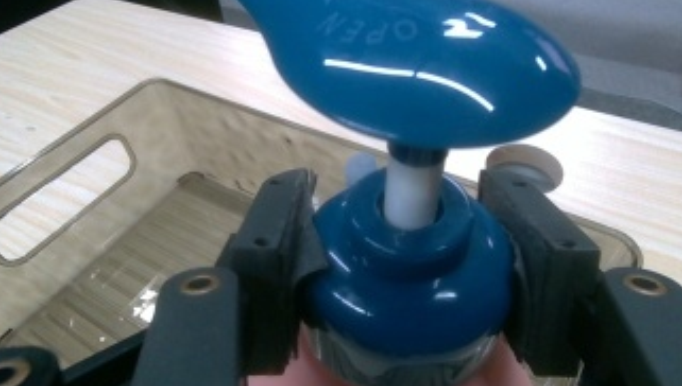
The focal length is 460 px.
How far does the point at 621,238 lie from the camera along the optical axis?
6.76 inches

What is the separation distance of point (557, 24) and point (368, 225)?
2008mm

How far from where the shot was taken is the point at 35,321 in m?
0.251

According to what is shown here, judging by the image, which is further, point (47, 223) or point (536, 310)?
point (47, 223)

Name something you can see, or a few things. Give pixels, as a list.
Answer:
- small white disc (523, 168)

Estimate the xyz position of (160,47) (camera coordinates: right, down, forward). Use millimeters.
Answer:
(-180, -145, 456)

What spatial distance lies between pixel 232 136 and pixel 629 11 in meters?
2.077

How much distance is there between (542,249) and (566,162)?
0.891 ft

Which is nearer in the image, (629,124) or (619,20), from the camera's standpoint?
(629,124)

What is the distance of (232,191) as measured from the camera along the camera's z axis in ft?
1.009

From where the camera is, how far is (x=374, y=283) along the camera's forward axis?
6.3 cm

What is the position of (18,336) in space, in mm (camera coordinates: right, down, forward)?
(-169, 75, 245)

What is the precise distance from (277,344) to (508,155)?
0.915 ft

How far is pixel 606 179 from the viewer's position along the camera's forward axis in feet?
0.976

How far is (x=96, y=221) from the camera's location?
271mm

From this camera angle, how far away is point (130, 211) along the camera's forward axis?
291 millimetres

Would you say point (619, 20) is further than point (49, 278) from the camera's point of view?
Yes

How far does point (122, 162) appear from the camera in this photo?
13.31 inches
